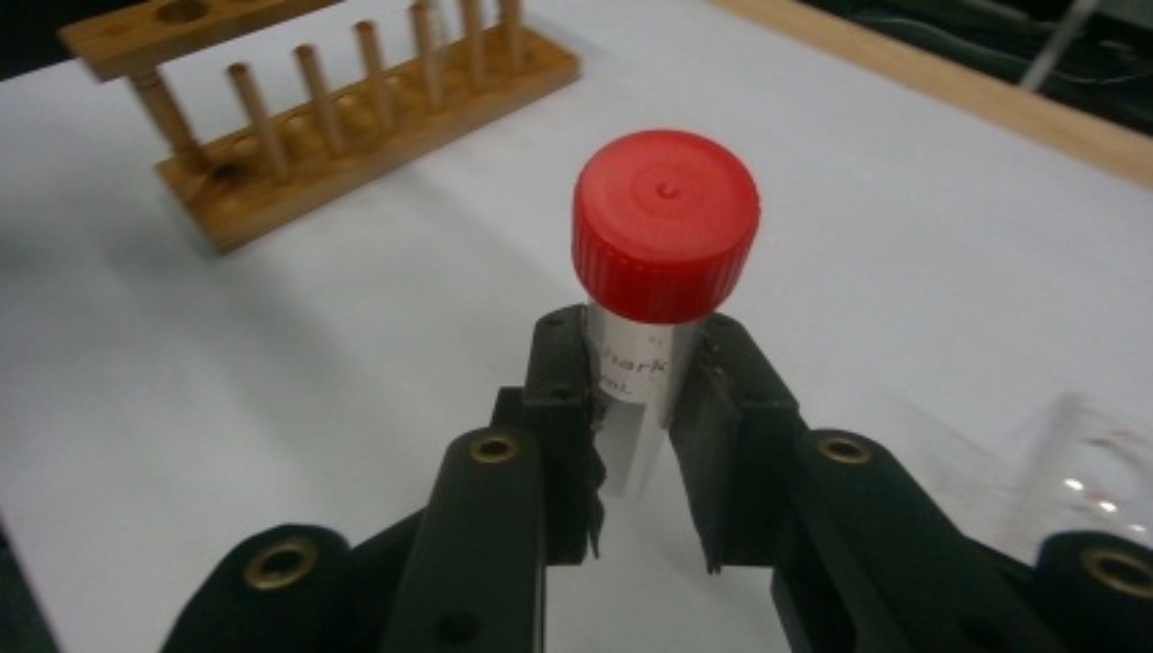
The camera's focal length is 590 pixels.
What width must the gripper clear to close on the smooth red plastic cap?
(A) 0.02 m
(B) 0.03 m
A
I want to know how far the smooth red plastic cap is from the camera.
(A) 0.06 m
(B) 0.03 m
A
